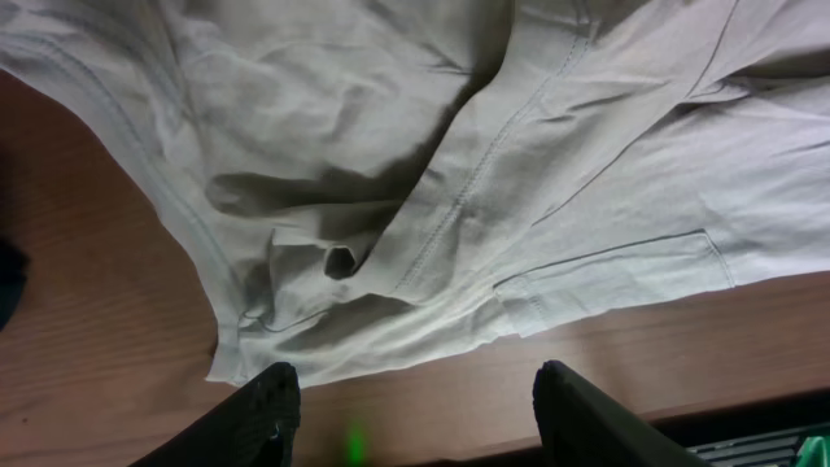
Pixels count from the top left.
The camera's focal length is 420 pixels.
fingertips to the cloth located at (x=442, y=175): 3.9 inches
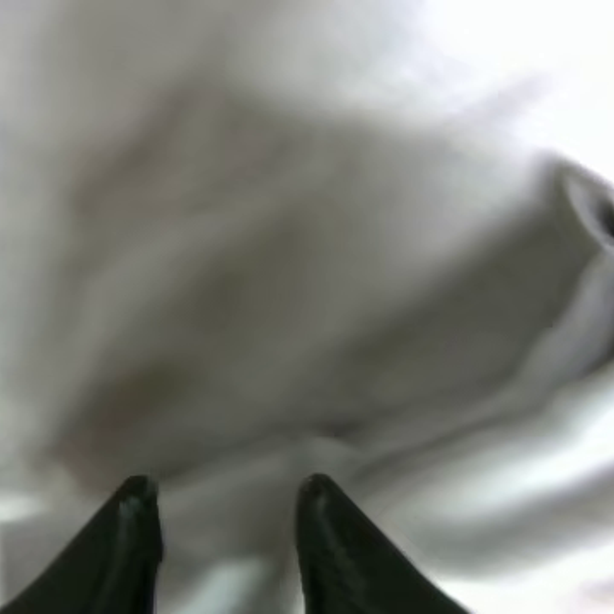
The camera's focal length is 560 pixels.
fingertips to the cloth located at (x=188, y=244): 2.2 inches
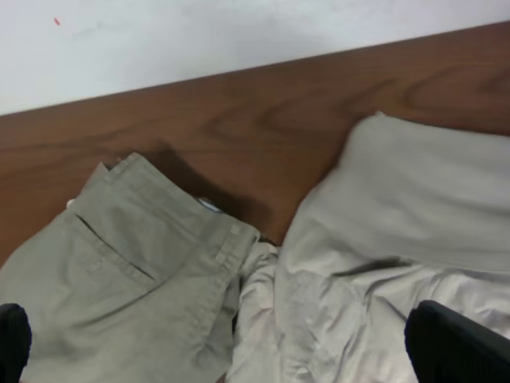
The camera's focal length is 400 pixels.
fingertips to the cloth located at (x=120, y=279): 13.9 inches
